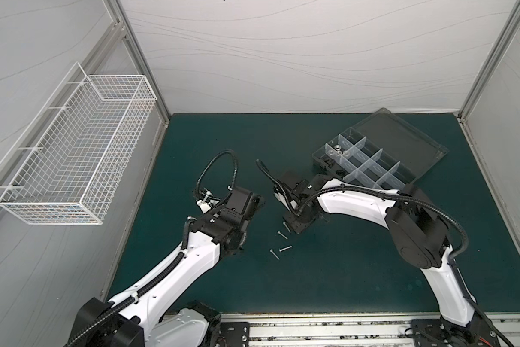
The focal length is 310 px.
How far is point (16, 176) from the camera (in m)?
0.579
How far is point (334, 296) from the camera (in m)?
0.814
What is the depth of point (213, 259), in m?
0.561
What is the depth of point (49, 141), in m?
0.660
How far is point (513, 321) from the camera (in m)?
0.793
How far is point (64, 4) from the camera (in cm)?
75.8
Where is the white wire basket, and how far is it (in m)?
(70, 166), 0.697 m
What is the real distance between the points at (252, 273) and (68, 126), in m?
0.574
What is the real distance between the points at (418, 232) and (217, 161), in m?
0.452
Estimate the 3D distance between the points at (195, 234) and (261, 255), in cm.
36.5
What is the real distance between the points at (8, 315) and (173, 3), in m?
0.830
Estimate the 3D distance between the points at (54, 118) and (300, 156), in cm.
66.0
